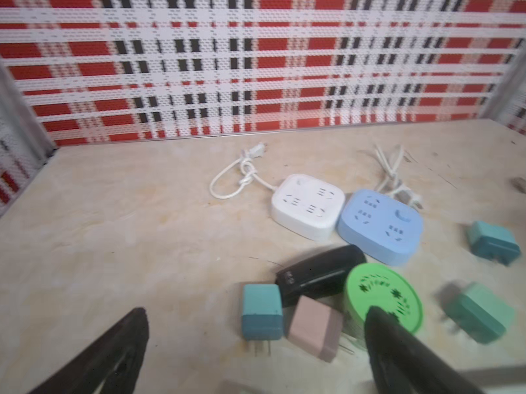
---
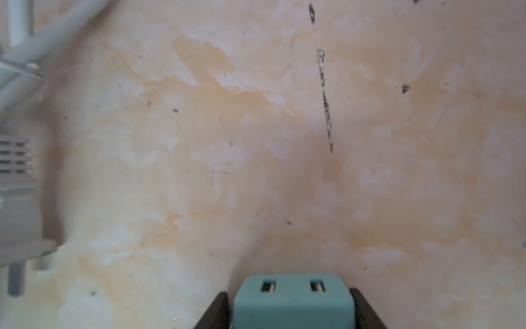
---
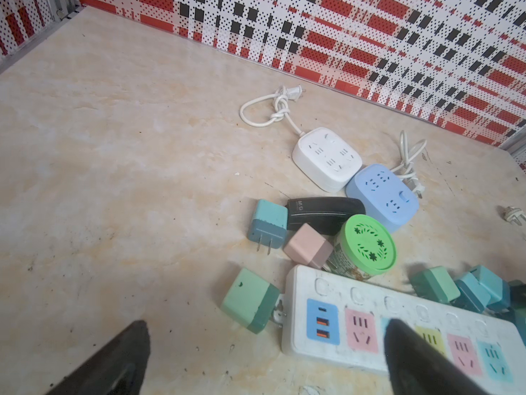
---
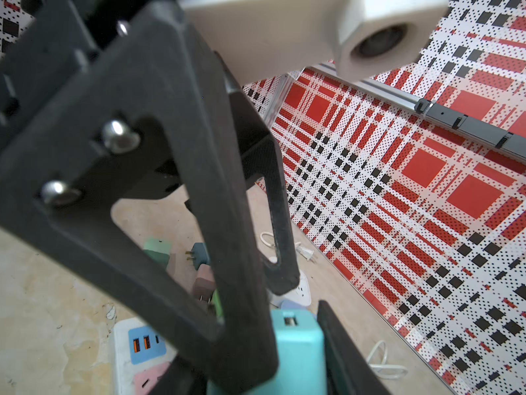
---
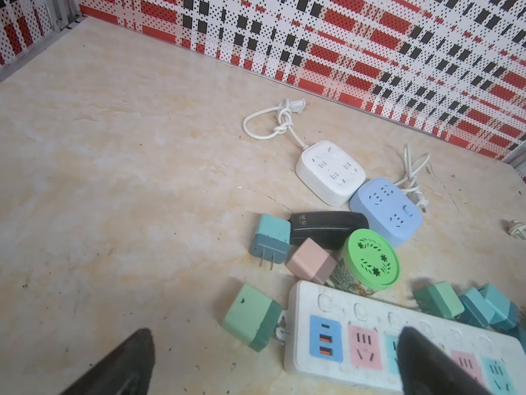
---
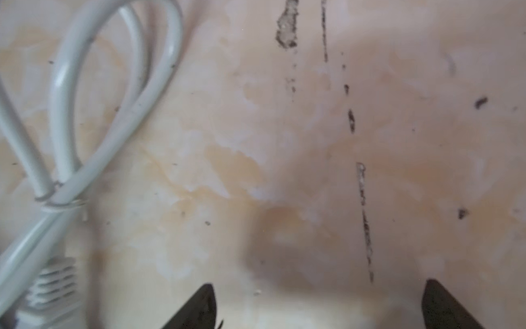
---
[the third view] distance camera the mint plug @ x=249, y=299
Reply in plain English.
Maybe 0.229 metres.

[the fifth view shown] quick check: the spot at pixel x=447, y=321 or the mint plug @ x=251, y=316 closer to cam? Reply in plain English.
The nearer one is the mint plug @ x=251, y=316.

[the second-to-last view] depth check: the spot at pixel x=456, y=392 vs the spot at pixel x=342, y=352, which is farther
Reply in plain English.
Farther: the spot at pixel x=342, y=352

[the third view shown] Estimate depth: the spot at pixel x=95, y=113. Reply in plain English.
Its depth is about 0.331 metres.

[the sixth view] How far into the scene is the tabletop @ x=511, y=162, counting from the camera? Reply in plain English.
I'd say 0.080 metres.

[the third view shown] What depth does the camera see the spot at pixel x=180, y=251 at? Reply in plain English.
Maybe 0.261 metres.

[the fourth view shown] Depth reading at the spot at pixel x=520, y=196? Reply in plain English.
Close to 0.451 metres.

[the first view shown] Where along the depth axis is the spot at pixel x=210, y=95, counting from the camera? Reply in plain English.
About 0.522 metres.

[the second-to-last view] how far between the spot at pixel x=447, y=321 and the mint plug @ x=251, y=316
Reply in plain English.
Around 0.238 metres, point to point.

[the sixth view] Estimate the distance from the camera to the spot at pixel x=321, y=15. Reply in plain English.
The spot at pixel x=321, y=15 sits about 0.103 metres away.

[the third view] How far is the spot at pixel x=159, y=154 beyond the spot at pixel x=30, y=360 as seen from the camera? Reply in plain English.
Close to 0.140 metres.

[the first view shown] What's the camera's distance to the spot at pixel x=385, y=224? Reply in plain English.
0.310 metres from the camera.

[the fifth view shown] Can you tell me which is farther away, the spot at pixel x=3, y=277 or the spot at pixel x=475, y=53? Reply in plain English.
the spot at pixel x=475, y=53

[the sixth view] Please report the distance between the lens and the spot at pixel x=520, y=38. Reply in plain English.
0.078 metres or so.

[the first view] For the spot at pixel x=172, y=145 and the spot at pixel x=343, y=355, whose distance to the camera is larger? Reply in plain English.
The spot at pixel x=172, y=145 lies farther out.

